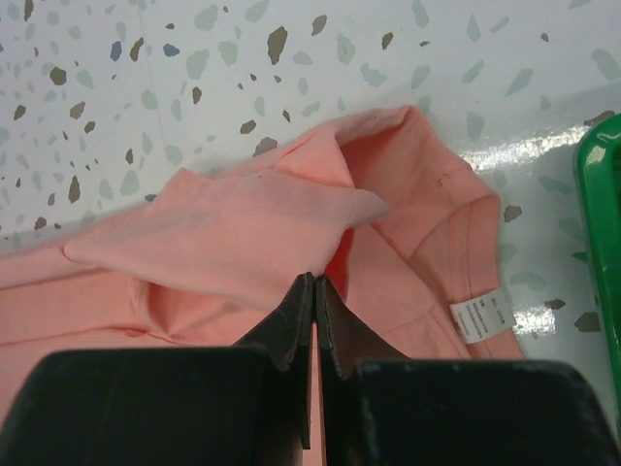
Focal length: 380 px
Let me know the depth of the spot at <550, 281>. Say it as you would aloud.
Nine inches.
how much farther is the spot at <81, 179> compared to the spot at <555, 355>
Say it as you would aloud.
Five inches.
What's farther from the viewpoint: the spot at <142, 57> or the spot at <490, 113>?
The spot at <142, 57>.
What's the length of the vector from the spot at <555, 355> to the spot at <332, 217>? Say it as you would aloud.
Seven inches.
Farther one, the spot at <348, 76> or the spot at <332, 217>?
The spot at <348, 76>.
